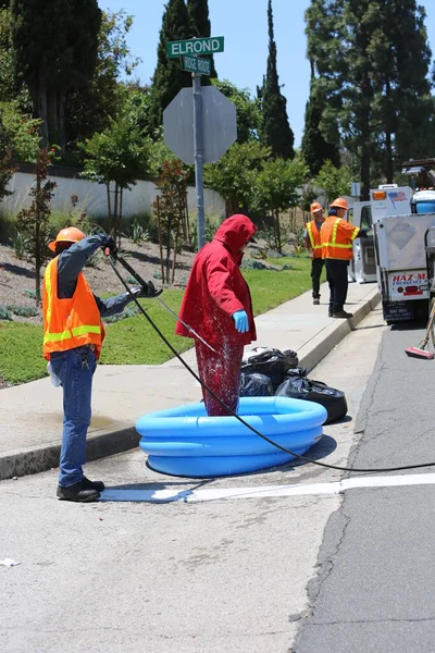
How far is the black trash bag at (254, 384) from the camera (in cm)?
896.1
